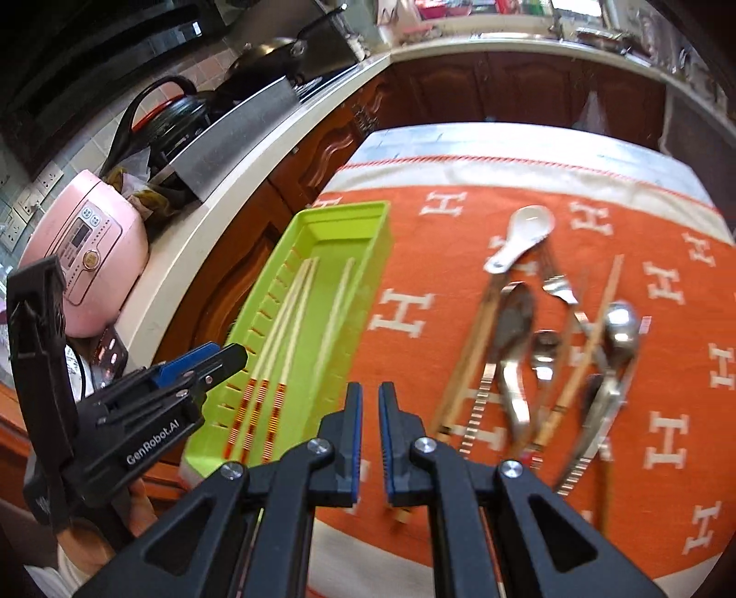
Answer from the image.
Am I right that point 399,436 is closer to the camera than point 427,203, or not?
Yes

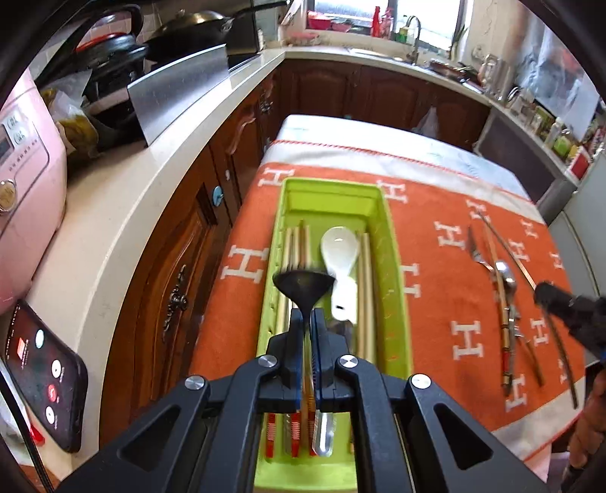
Am I right that point 483,177 is closer to the camera than point 157,81, or not?
No

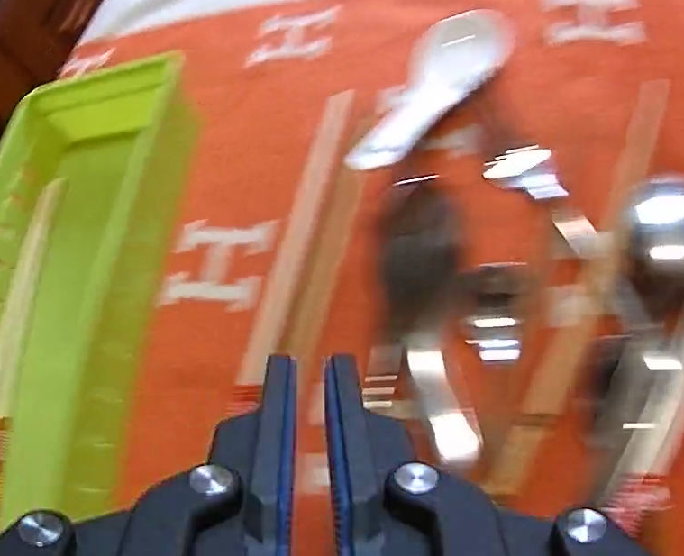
Am I right that point 284,132 is closer to the camera than point 500,356, or not?
No

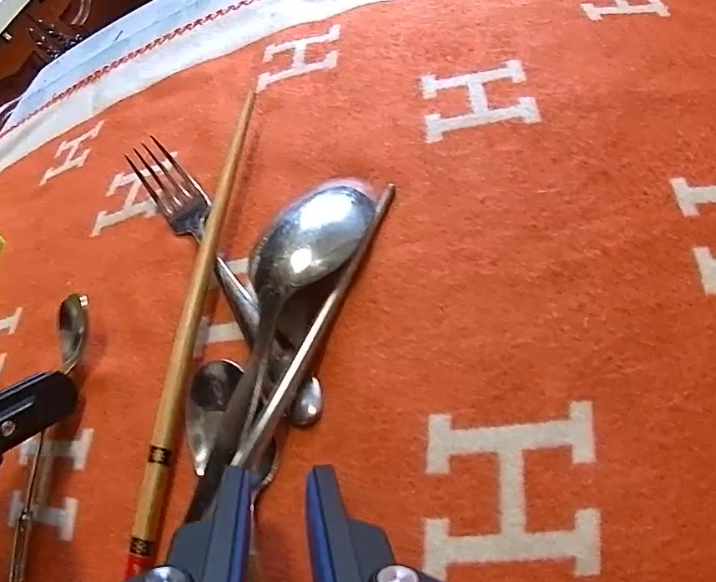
Am I right that point 594,475 is closer to the camera than point 546,250, or not?
Yes

